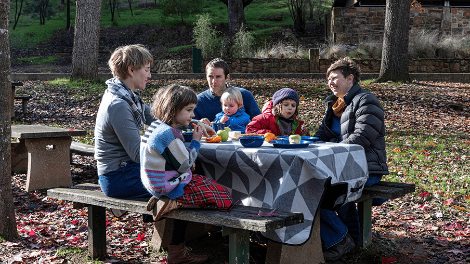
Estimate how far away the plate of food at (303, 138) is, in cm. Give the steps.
Edges: (277, 137), (319, 140)
Real size ≈ 33.3 cm
Size in the image = √((319 - 277)² + (140 - 137)²) = 42 px
Focal length ≈ 480 px
Distance from the camera = focal length × real size / size in the image = 480 × 33.3 / 42 = 380.6 cm
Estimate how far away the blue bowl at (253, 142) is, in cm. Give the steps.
Edges: (239, 141), (264, 141)
Real size ≈ 18.0 cm
Size in the image = 264 - 239 = 25 px
Distance from the camera = focal length × real size / size in the image = 480 × 18.0 / 25 = 345.6 cm
